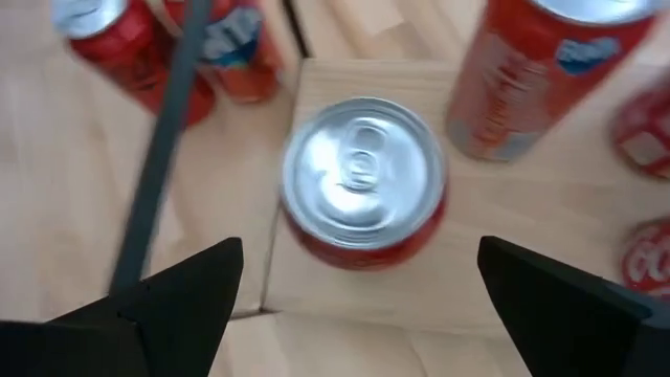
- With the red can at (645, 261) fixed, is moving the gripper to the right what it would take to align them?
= Yep.
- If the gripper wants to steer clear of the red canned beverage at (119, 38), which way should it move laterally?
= right
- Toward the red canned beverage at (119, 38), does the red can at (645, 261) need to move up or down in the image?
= up
